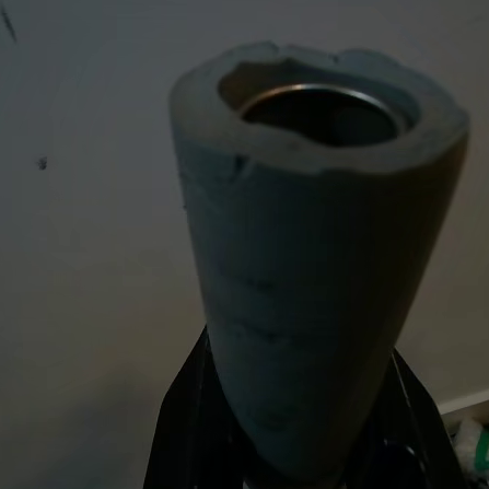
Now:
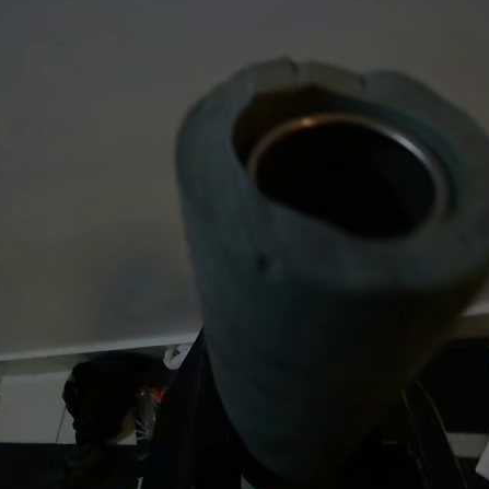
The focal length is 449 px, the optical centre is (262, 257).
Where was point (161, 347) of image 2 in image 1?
out of view
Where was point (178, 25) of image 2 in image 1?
[87, 296]
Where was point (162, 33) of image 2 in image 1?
[72, 302]
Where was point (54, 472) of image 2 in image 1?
out of view
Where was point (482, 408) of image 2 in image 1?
out of view
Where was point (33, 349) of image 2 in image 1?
out of view
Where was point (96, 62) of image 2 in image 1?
[10, 329]
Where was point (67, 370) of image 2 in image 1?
out of view
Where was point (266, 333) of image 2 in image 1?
on the gripper
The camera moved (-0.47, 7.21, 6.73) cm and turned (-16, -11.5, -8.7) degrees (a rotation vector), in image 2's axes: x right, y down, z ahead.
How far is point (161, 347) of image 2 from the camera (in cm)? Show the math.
In image 1: out of view, so can't triangulate
Depth ≈ 75.9 cm
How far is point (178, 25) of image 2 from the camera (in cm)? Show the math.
In image 1: (87, 296)
Lens distortion: small
Corrected for the turn = (87, 296) rotated by (16, 11.5, 8.7) degrees = (188, 151)
Disparity in y = 151 − 25 = 126 px
Pixels from centre = 151 − 257 = -106 px
Depth = (focal length × move down − pixels from centre × move ahead) / disparity = (449 × 7.21 − (-106) × 6.73) / 126 = (3237.29 − (-713.38)) / 126 = 3950.67 / 126 = 31.4 cm
